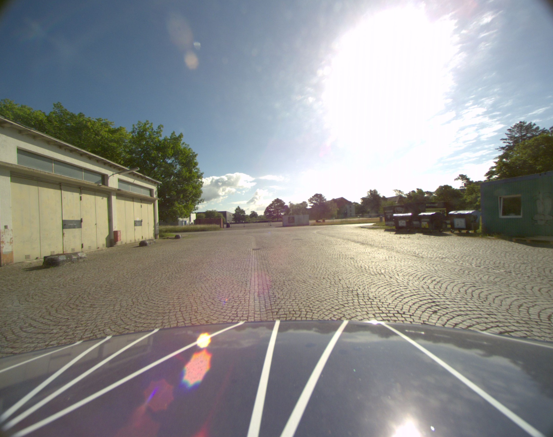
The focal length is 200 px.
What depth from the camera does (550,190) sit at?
28.9 feet

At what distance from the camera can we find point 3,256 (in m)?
7.77

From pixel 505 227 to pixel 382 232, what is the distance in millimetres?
7141

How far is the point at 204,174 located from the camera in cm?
2734

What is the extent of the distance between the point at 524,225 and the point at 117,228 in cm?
2365

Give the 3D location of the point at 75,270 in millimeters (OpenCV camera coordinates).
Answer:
(-7395, 1916, 7518)

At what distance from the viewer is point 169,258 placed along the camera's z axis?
31.1 ft

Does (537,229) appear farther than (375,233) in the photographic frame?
No

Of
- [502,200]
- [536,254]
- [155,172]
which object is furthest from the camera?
[155,172]

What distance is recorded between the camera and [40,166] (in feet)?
31.1

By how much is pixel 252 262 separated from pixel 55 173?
10.8 m

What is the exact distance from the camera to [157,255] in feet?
34.8

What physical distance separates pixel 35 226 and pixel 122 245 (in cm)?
593

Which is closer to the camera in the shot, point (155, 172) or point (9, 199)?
point (9, 199)

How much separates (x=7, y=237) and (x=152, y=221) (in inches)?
444

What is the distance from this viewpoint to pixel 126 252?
11918 millimetres

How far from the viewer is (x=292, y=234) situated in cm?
2038

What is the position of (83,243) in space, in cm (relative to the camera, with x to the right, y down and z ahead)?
(-1088, 141, 1151)

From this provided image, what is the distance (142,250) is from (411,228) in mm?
19257

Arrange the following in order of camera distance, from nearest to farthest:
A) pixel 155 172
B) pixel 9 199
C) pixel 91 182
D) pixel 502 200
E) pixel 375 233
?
pixel 9 199 → pixel 502 200 → pixel 91 182 → pixel 375 233 → pixel 155 172

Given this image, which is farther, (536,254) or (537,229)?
(537,229)

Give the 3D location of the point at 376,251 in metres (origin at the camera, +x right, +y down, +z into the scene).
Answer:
(4.62, 1.53, 9.25)

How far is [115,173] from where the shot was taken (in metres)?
14.1
